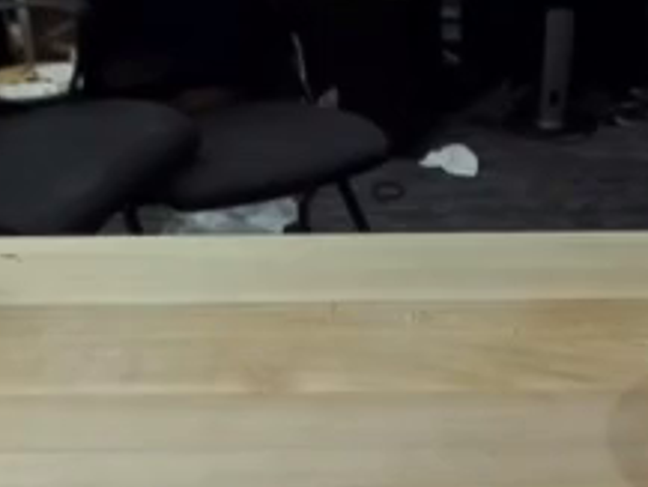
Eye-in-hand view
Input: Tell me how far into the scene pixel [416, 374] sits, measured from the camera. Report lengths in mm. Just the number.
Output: 532
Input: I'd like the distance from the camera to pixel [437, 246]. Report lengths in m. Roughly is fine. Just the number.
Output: 0.66
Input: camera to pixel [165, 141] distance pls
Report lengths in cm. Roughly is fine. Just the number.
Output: 189
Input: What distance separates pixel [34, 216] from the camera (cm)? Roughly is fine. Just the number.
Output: 162
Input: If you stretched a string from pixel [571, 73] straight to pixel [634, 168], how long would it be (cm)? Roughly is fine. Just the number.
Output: 45
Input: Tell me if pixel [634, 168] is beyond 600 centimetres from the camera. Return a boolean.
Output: False
